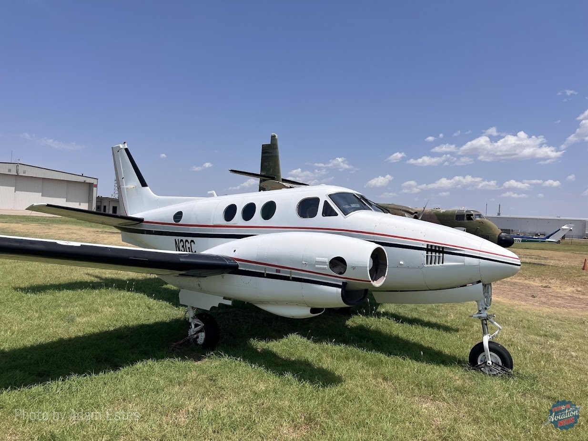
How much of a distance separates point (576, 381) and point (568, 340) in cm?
263

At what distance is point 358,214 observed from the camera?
19.6ft

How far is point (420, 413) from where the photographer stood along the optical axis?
394 centimetres

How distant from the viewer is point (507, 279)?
15820mm

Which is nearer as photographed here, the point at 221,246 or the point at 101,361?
the point at 101,361

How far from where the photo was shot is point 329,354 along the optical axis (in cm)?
554

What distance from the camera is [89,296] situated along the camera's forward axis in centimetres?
830

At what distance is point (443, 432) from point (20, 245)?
5192 millimetres

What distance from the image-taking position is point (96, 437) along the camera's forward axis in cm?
329

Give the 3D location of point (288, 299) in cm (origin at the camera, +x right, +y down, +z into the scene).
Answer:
(-8, 119, 510)

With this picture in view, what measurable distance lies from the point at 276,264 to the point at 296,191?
2.01 meters

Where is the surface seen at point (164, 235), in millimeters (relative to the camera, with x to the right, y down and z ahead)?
(-3349, 382, 8711)

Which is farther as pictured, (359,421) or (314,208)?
(314,208)

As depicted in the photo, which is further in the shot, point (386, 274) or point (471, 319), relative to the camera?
point (471, 319)

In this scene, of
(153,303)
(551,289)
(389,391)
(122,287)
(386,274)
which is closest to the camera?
(389,391)

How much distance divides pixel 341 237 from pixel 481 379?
9.30 ft

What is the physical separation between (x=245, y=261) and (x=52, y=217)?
5323 centimetres

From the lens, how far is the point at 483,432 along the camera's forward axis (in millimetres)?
3635

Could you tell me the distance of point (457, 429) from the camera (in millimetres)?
3641

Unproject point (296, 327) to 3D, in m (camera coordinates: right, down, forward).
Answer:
(0.06, 2.29, 7.18)

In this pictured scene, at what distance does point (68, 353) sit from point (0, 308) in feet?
10.3

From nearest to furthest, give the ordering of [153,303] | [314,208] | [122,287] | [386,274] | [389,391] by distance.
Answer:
[389,391]
[386,274]
[314,208]
[153,303]
[122,287]

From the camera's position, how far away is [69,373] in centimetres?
455
